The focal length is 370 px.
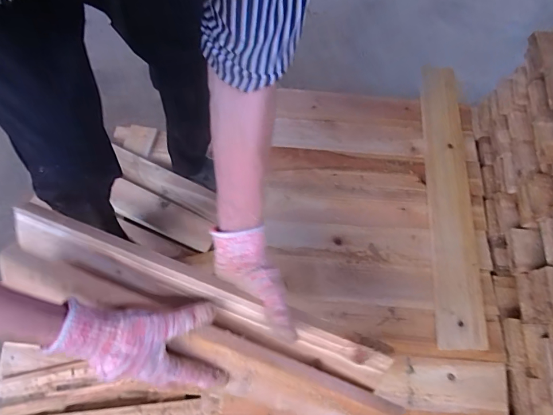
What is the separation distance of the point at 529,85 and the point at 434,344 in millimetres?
503

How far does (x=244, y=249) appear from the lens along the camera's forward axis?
422 mm

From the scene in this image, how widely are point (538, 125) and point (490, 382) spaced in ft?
1.451

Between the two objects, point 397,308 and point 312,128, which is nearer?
point 397,308

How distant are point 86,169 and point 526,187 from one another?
0.699 meters

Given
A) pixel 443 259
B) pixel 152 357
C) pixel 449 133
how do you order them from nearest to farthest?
pixel 152 357 < pixel 443 259 < pixel 449 133

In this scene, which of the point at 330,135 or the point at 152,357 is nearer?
the point at 152,357

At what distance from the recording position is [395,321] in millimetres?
639

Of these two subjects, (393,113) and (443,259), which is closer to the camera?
(443,259)

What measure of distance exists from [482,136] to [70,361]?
1.052 meters

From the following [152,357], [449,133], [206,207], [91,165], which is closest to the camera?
[152,357]

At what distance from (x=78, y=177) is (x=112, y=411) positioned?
60.7 centimetres

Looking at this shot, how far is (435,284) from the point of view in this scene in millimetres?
660

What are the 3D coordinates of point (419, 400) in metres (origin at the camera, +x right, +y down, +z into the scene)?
(0.237, 0.319, 0.592)

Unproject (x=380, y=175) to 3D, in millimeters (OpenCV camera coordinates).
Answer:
(222, -68, 765)

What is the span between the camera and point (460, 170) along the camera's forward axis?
0.751 metres

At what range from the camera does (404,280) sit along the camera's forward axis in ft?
2.197

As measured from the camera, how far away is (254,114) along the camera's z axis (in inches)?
15.04

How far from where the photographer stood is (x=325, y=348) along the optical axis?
0.424 meters

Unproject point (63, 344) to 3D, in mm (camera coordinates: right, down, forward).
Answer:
(-195, 126, 349)

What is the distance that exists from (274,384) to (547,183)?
1.777 feet

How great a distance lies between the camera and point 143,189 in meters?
1.020

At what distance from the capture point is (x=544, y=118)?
0.595 m
